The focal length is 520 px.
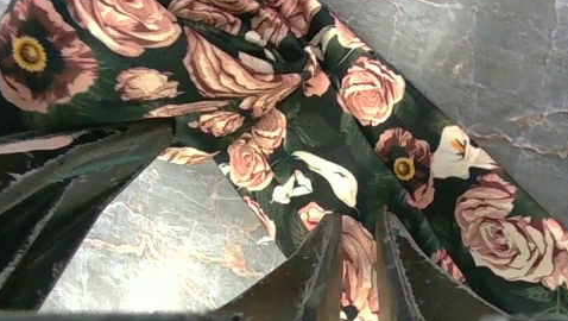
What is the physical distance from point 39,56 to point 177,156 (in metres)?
0.064

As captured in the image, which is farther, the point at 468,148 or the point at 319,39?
the point at 319,39

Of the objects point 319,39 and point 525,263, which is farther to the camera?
point 319,39

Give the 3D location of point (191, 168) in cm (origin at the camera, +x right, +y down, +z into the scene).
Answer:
(-3.3, 0.3, 19.9)

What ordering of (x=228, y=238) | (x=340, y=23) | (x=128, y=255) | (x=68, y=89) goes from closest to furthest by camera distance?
(x=68, y=89)
(x=340, y=23)
(x=228, y=238)
(x=128, y=255)

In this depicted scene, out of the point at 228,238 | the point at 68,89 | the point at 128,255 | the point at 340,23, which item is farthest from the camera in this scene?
the point at 128,255

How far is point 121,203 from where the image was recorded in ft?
0.731

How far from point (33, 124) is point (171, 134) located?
3.9 centimetres

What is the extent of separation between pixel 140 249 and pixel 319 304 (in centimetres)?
15.1

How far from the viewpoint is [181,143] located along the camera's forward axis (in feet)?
0.521

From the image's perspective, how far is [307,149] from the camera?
0.521ft

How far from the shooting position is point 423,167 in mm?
140

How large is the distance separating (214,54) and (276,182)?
63 millimetres

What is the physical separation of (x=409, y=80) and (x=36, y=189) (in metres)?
0.095

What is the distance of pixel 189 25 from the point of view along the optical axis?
0.109 meters

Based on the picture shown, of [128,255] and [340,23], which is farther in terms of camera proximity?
[128,255]

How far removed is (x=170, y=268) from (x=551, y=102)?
0.153 metres

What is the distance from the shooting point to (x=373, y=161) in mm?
147

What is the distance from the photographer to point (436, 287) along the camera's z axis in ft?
0.287

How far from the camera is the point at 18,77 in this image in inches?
4.41

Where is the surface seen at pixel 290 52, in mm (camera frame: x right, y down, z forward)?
(2, -30, 146)

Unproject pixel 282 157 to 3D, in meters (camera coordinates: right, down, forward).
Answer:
(0.000, -0.001, 0.164)

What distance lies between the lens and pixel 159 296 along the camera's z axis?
0.215 m
